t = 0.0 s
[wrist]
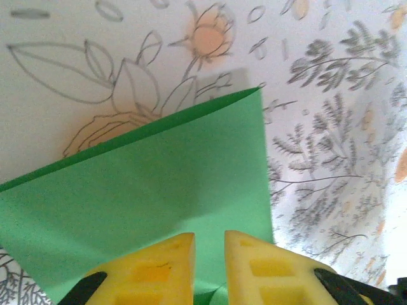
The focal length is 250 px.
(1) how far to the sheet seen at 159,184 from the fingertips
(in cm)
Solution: 3.0 centimeters.
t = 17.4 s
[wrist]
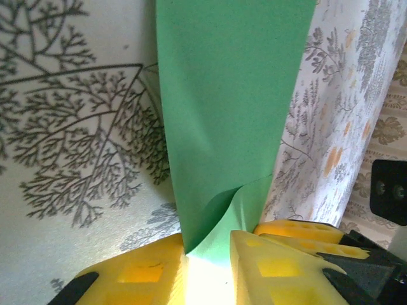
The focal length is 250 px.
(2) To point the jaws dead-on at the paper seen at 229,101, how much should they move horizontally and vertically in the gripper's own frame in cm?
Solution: Right 0.8 centimeters / up 4.6 centimeters.
